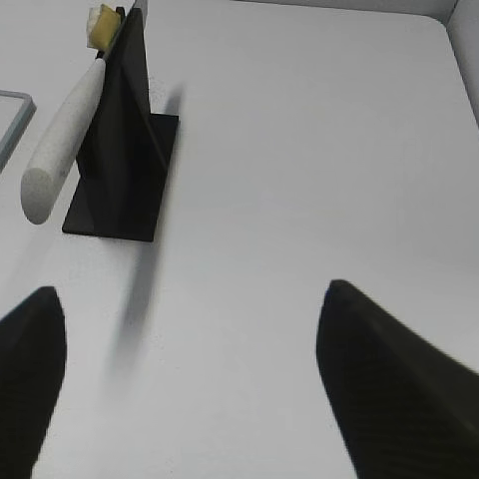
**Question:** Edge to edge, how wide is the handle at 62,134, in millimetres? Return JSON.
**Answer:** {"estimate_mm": 21}

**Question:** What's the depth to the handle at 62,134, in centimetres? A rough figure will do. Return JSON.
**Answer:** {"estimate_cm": 29}

